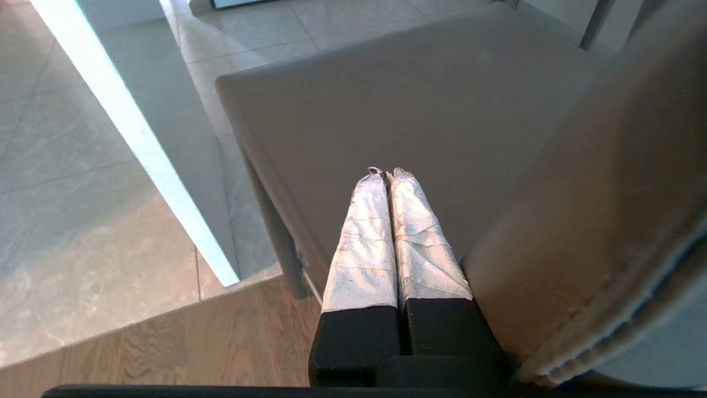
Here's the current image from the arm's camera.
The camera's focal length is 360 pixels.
> How far apart, point to point, are the spot at pixel column 170, row 61 and the spot at pixel column 30, row 288? I need it in cm. Just the number.
67.1
> Estimate depth: the spot at pixel column 223, row 205. I need it in cm. Just the number.
99.9
> Estimate the camera's range to the spot at pixel column 30, row 288. I need it in cm. Just the number.
89.4
> Along the viewing direction, how far away is the spot at pixel column 40, row 213? I need it in cm. Just the number.
106.0
> Can you tell me which is farther away, the spot at pixel column 284, row 380 or the spot at pixel column 63, row 250?
spot at pixel column 63, row 250
> What's the range from the camera to the spot at pixel column 116, row 63? I need it in cm. Just the number.
45.5
